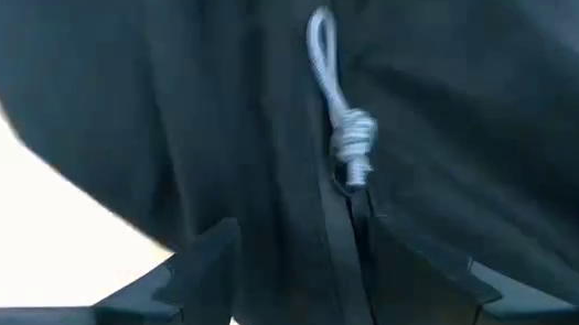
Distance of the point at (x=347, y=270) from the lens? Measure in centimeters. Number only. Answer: 12.1
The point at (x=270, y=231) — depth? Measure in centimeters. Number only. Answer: 12.5
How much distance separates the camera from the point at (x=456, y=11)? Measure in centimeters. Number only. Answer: 14.7
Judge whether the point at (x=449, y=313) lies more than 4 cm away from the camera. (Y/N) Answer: Y
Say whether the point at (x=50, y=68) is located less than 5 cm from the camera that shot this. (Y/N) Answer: N
